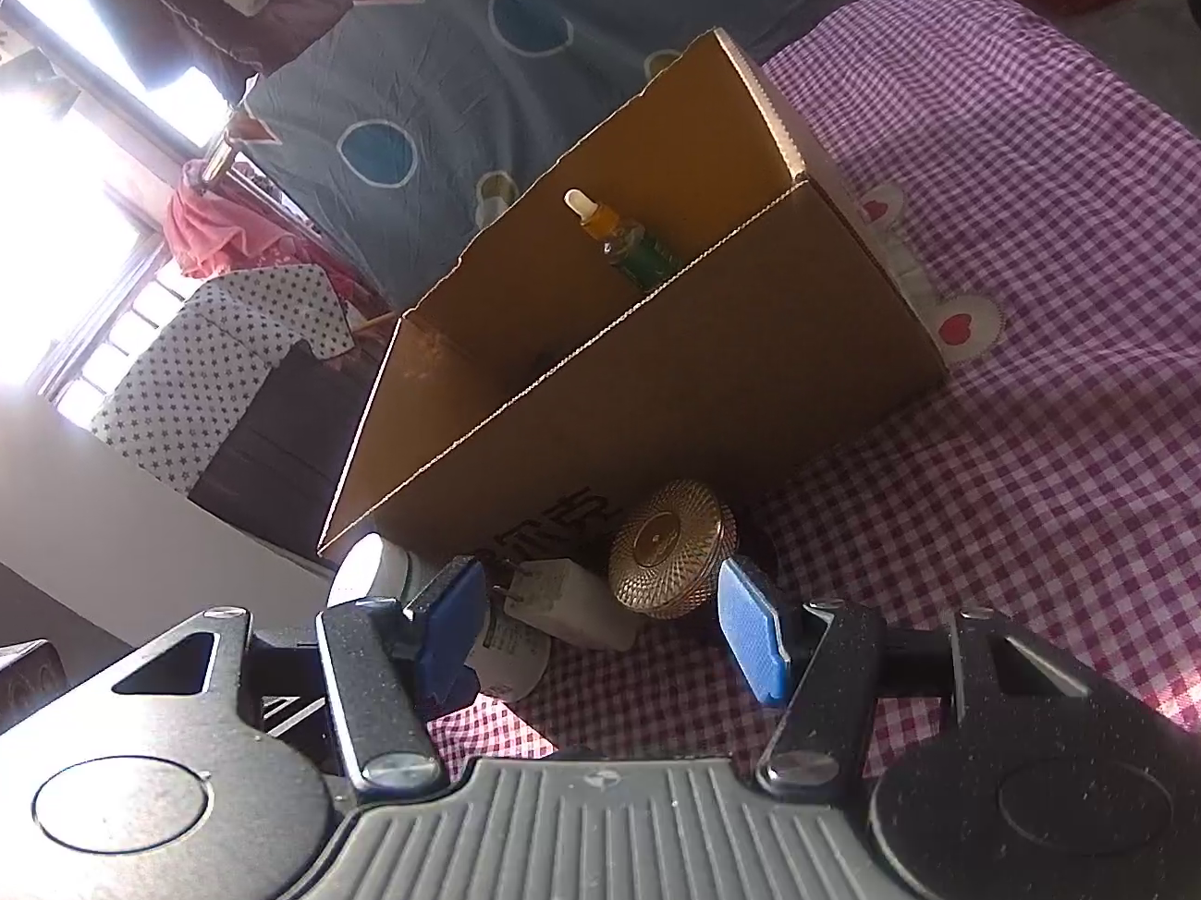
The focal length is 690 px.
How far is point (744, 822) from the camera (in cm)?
5.0
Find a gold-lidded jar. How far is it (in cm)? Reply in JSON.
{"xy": [678, 536], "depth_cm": 24.8}
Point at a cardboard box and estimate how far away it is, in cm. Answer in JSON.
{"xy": [539, 395], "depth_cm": 24.9}
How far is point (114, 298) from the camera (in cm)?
161.4
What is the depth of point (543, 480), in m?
0.284
